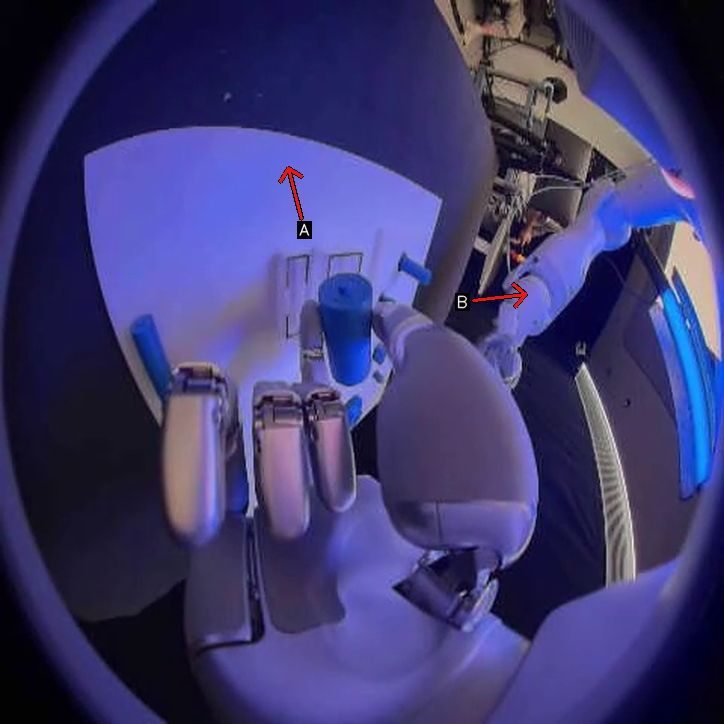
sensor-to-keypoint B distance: 11.8 in.
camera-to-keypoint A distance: 4.1 in.
